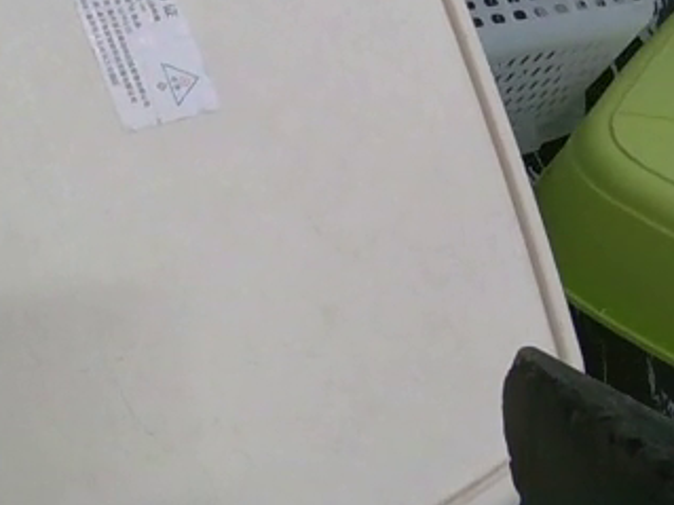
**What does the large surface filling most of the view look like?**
A smooth off-white panel with a raised rim

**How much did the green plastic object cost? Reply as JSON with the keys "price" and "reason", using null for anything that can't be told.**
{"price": null, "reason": "The photo doesn't show what it cost."}

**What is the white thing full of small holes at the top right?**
A plastic basket

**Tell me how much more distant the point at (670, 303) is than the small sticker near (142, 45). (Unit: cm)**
About 22.1 cm

